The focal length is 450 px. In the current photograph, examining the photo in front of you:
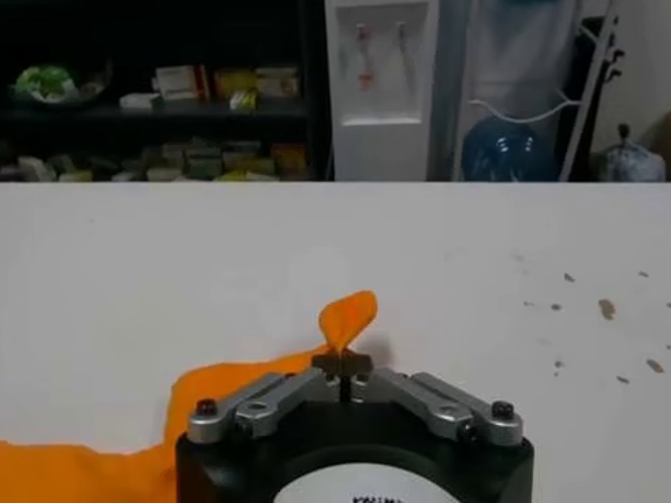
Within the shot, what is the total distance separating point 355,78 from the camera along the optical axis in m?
1.304

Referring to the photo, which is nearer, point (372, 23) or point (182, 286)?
point (182, 286)

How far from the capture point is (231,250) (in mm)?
343

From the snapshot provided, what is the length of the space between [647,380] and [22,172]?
87.80 inches

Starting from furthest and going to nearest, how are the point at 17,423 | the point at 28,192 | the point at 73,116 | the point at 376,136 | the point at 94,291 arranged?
the point at 73,116
the point at 376,136
the point at 28,192
the point at 94,291
the point at 17,423

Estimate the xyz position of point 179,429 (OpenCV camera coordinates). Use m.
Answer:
(-0.079, 0.090, 0.222)

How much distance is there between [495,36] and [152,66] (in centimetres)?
125.5

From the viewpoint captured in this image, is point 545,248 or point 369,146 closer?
point 545,248

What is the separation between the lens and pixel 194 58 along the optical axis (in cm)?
165.9

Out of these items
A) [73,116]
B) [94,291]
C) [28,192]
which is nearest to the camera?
[94,291]

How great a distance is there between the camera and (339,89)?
1.323 metres

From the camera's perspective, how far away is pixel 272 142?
1.770 m

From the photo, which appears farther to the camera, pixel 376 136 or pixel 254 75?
pixel 254 75

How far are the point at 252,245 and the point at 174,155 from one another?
1.603 metres

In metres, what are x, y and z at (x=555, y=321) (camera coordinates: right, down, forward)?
(0.131, 0.042, 0.271)

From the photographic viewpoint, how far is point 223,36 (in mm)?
1601

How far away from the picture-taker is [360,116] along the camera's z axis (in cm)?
137.4

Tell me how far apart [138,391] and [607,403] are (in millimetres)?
247

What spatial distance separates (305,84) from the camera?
1.574m

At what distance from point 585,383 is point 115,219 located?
0.372m

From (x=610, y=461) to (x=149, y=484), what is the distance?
21.1 cm

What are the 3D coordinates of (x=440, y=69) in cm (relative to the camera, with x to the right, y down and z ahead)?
(35.4, -61.6, 152.6)

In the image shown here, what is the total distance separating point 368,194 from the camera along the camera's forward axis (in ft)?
1.293
